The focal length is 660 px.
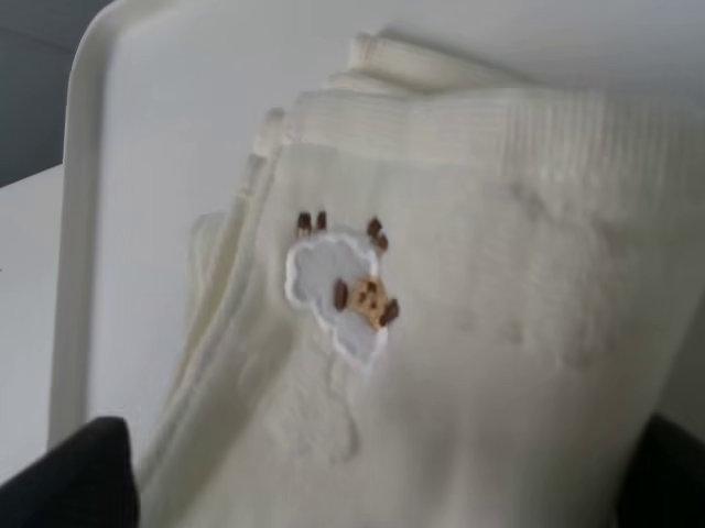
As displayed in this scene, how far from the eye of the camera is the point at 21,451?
0.36m

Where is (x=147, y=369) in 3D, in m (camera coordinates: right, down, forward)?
(-0.088, 0.043, 0.290)

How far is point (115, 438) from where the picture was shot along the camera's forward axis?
111mm

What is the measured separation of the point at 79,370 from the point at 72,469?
0.24 metres

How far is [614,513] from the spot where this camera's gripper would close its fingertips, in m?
0.04

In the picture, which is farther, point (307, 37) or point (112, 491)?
point (307, 37)

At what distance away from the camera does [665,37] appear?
0.15 meters

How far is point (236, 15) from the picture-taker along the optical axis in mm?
266

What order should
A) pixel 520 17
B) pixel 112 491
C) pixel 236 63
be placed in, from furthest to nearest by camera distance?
pixel 236 63, pixel 520 17, pixel 112 491

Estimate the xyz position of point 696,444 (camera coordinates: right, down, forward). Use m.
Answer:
(0.053, 0.027, 0.102)

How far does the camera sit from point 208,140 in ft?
0.90

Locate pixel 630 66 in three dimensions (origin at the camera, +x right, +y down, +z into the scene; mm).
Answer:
(64, -46, 153)

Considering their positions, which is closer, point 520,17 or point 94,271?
point 520,17

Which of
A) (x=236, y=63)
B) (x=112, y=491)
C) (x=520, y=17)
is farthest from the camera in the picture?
(x=236, y=63)

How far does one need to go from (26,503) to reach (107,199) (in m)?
0.26

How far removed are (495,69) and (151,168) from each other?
0.595 feet

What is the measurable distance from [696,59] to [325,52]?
4.79 inches

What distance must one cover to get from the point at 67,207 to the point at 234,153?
11.5 cm

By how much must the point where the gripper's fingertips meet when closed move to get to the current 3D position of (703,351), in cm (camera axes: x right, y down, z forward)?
(6.6, -1.4, 1.5)

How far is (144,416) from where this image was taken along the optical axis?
0.29 m

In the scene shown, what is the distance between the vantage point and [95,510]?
104 mm

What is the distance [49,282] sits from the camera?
360 millimetres

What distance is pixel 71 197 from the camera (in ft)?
1.07

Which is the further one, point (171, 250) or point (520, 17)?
point (171, 250)

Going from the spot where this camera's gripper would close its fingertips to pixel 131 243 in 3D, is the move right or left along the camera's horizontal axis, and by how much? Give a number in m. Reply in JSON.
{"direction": "left", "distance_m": 0.106}

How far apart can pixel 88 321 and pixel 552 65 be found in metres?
0.25
